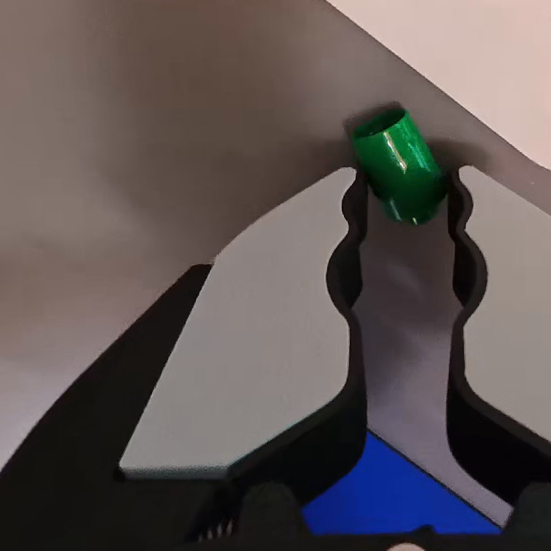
how far the spot at pixel (x=296, y=268) from the spot at pixel (x=99, y=515)
Report lengths in m. No need to be exact.

approx. 0.04 m

Roughly how much farther back than the spot at pixel (x=478, y=260) is the spot at pixel (x=480, y=516)? Report lengths in m. No need to be exact.

approx. 0.14 m

is the spot at pixel (x=296, y=268) nearer to camera compared to the spot at pixel (x=170, y=170)
(yes/no)

yes

Could you estimate how far the spot at pixel (x=93, y=317) is from the camera? Report lengths in m. No need to be exact.

approx. 0.21 m

How far away from the viewer does the spot at pixel (x=271, y=338) sit? Report lengths in m. No need to be exact.

approx. 0.08 m

How far does the spot at pixel (x=478, y=260) sit from the spot at pixel (x=93, y=317)? Report lengths in m. No need to be exact.

approx. 0.15 m

